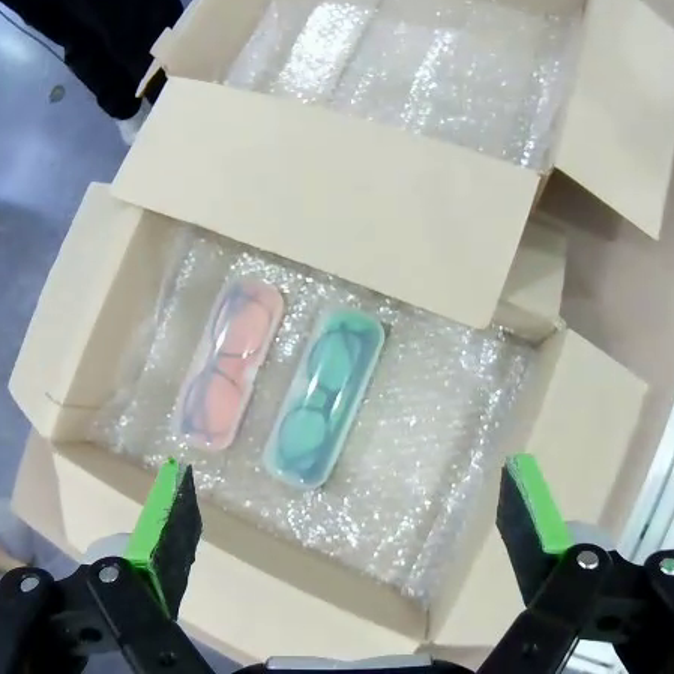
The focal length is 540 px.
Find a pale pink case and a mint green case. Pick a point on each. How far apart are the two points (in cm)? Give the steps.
Pale pink case: at (231, 364), depth ≈ 50.6 cm
Mint green case: at (326, 395), depth ≈ 46.4 cm
Offset across the image ≈ 9.2 cm
Depth offset = 50.6 − 46.4 = 4.2 cm
Straight-line distance = √(offset across the image² + depth offset²) = √(9.2² + 4.2²) = 10.1 cm
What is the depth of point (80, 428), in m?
0.482
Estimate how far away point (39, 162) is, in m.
1.702
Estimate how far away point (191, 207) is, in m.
0.439
